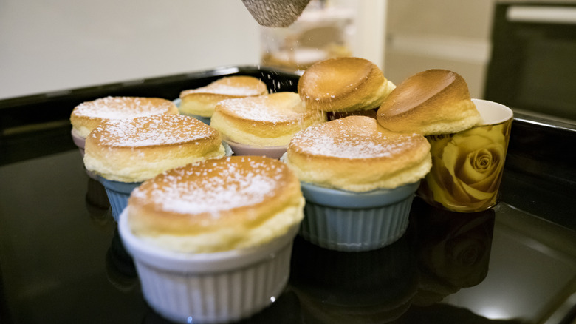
(1) Estimate the actual length of the baked crust at column 218, row 205.
A: 1.9 inches
B: 4.0 inches
Solution: B
(2) What does the mug with yellow rose at column 469, row 163 measure across?
A: 17.3 inches
B: 10.1 inches
C: 5.9 inches
D: 3.5 inches
Solution: D
(3) What's the range from the camera to the ceramic ramekin at column 356, row 217?
A: 16.6 inches
B: 3.6 inches
C: 7.8 inches
D: 1.7 inches
Solution: A
(4) Which would the camera see as farther away: the mug with yellow rose at column 469, row 163 or the baked crust at column 218, row 205?
A: the baked crust
B: the mug with yellow rose
Solution: B
